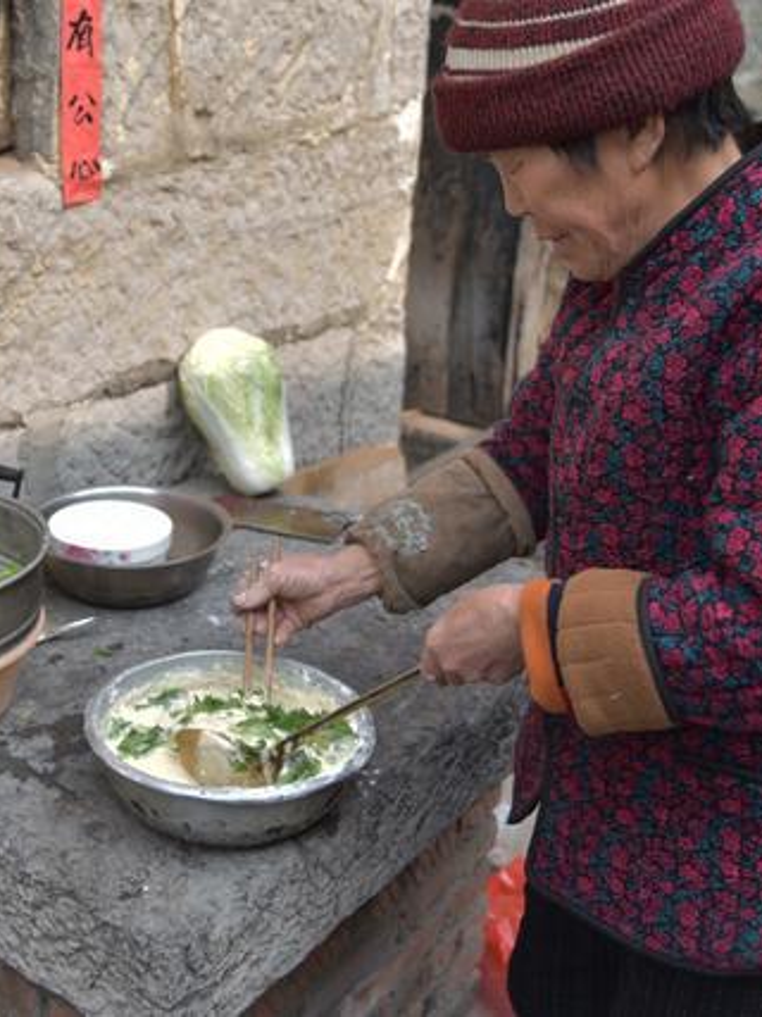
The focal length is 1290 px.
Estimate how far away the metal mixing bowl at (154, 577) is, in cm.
248.8
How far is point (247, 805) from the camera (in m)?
1.78
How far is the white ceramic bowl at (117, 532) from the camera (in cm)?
252.1
